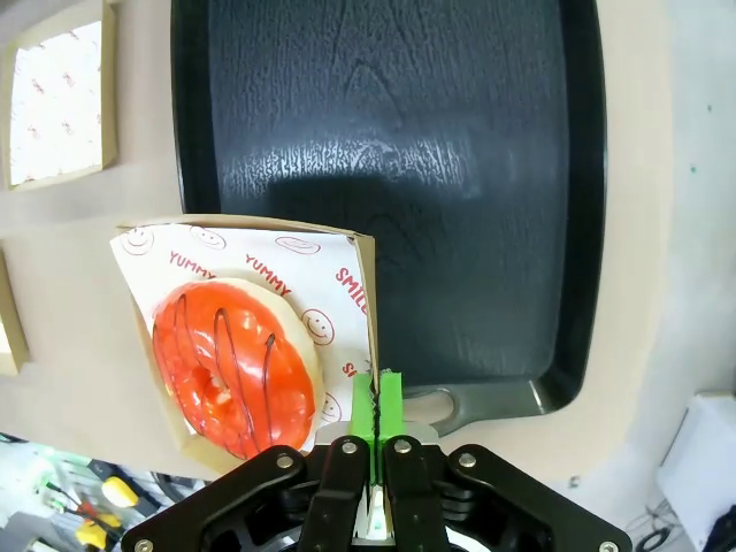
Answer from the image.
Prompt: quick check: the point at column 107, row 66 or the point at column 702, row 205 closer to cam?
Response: the point at column 107, row 66

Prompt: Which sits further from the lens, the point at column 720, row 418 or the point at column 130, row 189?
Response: the point at column 720, row 418

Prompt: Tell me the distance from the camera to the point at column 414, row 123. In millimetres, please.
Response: 264 millimetres

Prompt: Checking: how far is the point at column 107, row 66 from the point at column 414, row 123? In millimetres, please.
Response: 246 millimetres

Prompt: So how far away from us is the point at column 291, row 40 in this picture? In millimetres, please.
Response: 249 millimetres

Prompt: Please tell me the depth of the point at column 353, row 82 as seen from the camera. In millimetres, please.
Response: 256 millimetres

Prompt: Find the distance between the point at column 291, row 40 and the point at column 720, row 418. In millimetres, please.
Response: 1728 millimetres

